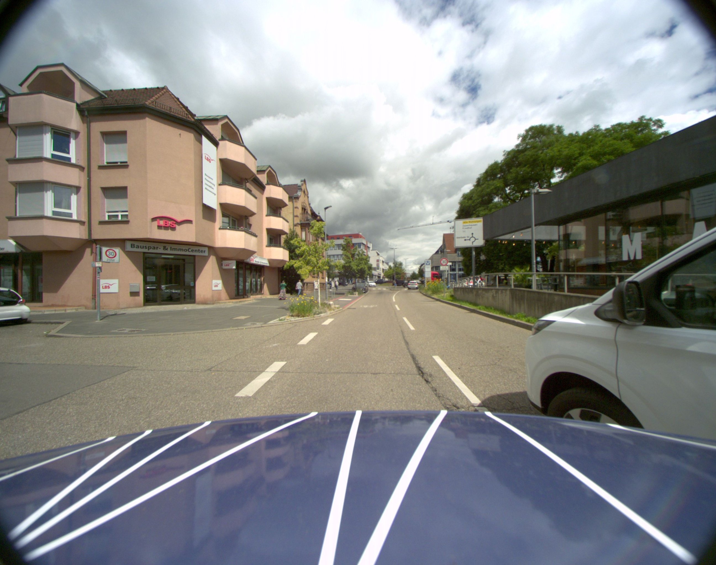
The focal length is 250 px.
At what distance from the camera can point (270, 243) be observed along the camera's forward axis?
946 inches

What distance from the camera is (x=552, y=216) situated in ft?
34.2

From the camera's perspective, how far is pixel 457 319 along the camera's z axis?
1018cm

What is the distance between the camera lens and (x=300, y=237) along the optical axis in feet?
97.3

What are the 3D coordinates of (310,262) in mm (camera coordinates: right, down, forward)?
(-2587, -1207, 13252)

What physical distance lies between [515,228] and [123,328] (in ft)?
56.4

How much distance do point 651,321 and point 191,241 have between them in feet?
53.7

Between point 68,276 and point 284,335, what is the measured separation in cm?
1342

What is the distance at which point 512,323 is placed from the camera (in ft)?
26.2

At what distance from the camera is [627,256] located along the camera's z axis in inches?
329

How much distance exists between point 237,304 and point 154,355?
418 inches

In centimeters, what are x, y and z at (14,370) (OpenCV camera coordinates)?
(-714, 178, 521)

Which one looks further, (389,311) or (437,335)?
(389,311)

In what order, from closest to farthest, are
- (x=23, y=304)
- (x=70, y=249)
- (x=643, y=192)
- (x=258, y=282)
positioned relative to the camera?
(x=643, y=192), (x=23, y=304), (x=70, y=249), (x=258, y=282)

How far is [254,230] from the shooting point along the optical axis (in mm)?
20573

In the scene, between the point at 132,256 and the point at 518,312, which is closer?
the point at 518,312

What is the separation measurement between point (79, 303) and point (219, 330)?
33.1 ft

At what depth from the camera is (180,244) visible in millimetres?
13956

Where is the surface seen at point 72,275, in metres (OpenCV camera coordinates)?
(-14.66, -0.49, 12.83)

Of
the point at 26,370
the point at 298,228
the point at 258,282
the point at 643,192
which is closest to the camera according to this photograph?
the point at 26,370

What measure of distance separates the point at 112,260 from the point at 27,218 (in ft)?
20.7

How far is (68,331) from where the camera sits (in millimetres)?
8578

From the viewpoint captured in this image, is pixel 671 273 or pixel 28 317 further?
pixel 28 317
